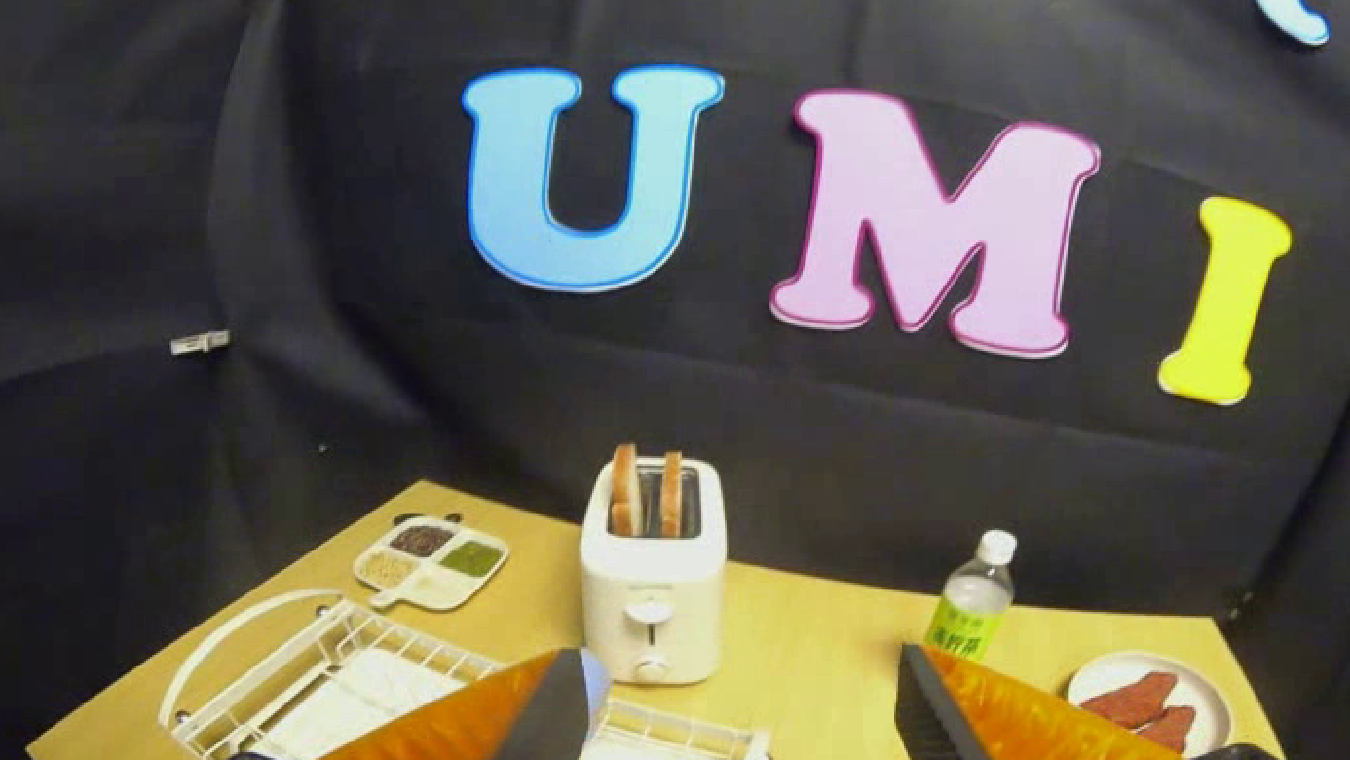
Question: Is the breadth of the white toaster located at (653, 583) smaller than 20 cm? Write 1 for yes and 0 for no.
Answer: 1

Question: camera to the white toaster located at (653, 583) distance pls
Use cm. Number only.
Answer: 46.3

